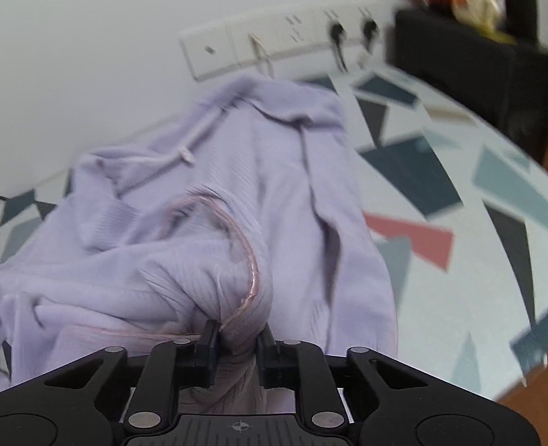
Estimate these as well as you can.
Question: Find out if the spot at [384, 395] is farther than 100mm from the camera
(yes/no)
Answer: no

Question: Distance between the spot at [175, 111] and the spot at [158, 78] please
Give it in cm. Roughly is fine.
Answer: Looks like 7cm.

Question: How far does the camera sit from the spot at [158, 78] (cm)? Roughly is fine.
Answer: Around 50cm.

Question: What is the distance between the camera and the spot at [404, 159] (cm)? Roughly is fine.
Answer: About 37cm from the camera.

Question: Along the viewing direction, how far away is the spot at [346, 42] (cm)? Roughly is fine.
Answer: I'd say 57cm.

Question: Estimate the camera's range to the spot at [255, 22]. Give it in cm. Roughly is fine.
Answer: Somewhere near 49cm.

